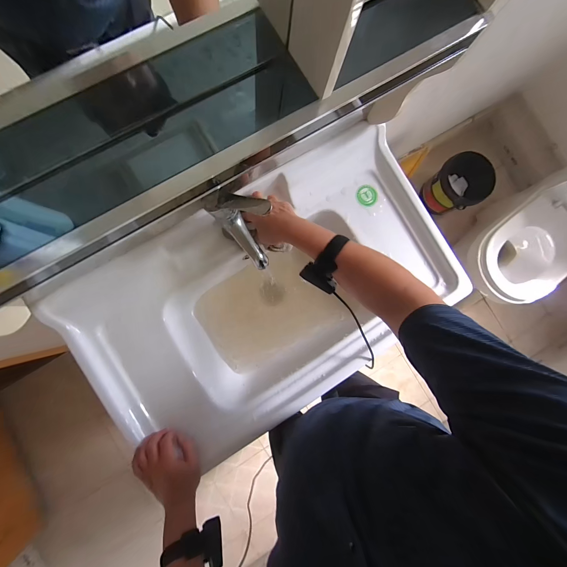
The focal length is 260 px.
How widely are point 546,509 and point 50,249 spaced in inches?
17.47

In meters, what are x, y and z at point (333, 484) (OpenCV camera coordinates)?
(0.056, 0.224, 0.289)

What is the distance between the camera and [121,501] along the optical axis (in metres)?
1.419

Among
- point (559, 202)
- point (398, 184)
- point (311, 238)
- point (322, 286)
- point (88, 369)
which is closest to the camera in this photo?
point (311, 238)

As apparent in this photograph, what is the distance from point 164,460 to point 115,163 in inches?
52.41

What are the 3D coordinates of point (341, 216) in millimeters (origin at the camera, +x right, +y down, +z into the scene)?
(139, -160, 615)

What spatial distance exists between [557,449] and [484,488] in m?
0.057

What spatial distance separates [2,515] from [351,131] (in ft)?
6.241

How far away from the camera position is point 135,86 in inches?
21.14

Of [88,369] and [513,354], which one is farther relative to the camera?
[88,369]

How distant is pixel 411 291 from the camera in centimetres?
35.9

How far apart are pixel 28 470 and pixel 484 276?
2.221 meters

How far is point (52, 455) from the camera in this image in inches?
50.13

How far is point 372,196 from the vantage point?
0.615m

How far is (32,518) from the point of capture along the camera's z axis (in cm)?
115.1

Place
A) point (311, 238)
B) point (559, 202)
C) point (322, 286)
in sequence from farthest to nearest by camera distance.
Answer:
1. point (559, 202)
2. point (322, 286)
3. point (311, 238)

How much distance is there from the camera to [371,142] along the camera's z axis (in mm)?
588

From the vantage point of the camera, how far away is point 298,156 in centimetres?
54.1

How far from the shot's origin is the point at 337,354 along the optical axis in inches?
22.59

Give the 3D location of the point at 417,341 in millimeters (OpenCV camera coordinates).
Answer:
(163, 71, 315)

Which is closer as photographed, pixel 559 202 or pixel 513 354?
pixel 513 354

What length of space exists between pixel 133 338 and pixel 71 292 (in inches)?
5.80

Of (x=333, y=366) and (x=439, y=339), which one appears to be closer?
(x=439, y=339)
